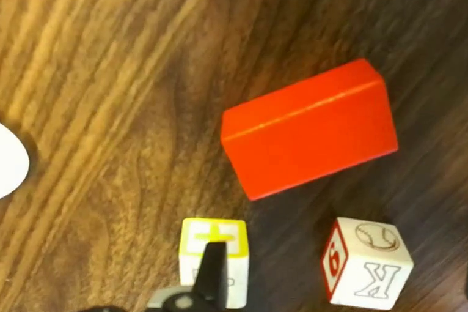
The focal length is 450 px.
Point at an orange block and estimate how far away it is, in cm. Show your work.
Position in the image: (314, 128)
Opposite edges: (228, 157), (388, 101)
Span in the image = sqrt((388 - 228)^2 + (157 - 101)^2) = 170 px
True span ≈ 5.9 cm
Depth = focal length * true span / span in the image = 450 * 5.9 / 170 = 15.6 cm
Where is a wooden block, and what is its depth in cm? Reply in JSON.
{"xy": [366, 259], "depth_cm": 19.0}
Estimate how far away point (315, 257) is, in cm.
22.9
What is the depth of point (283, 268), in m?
0.233
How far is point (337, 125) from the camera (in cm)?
15.8
